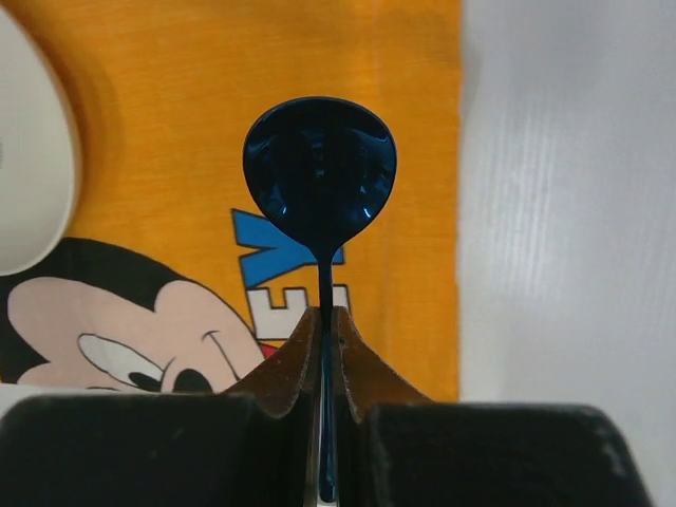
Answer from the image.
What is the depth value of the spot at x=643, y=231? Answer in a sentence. The distance from the camera to the spot at x=643, y=231 is 23.2 centimeters.
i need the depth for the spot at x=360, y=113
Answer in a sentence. The range from the camera to the spot at x=360, y=113 is 12.6 centimeters.
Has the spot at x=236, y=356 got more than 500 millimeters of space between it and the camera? No
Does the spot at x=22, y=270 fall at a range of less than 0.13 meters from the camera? No
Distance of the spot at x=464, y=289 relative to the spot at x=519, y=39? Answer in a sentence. The distance from the spot at x=519, y=39 to the spot at x=464, y=289 is 14.4 centimeters.
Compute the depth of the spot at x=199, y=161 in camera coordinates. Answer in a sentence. The z-distance from the camera to the spot at x=199, y=161 is 26.6 centimeters.
